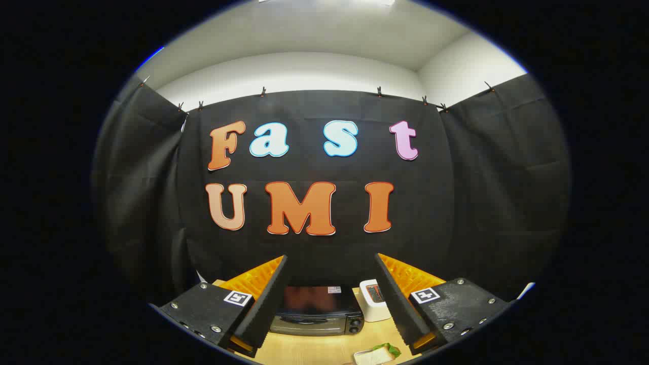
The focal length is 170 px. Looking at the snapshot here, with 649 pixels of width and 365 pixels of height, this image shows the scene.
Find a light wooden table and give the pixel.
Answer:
[314, 347]

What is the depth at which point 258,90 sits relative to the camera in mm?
1087

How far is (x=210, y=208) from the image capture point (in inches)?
31.93

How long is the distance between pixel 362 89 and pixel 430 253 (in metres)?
1.517

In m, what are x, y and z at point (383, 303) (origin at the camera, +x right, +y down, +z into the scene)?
(0.187, 0.456, 0.418)

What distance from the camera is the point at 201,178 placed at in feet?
2.728

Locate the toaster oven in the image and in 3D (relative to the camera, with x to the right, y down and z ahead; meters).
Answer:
[317, 312], at (-0.034, 0.425, 0.366)

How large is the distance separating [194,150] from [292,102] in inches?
30.06

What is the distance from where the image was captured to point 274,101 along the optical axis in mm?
886

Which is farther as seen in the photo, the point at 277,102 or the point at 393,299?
the point at 277,102

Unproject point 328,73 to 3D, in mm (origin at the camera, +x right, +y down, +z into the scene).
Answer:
(-6, -1212, 1158)

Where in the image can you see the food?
(378, 354)

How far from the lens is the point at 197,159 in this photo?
83.4 centimetres

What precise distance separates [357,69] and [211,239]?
2008 mm

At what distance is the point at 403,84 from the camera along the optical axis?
47.70 inches

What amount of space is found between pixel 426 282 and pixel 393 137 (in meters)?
0.965

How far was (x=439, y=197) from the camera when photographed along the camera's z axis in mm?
865

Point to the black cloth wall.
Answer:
(482, 203)

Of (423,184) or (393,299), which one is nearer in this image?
(393,299)

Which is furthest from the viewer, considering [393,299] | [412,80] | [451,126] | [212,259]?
[412,80]

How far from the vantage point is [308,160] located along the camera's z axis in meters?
0.843
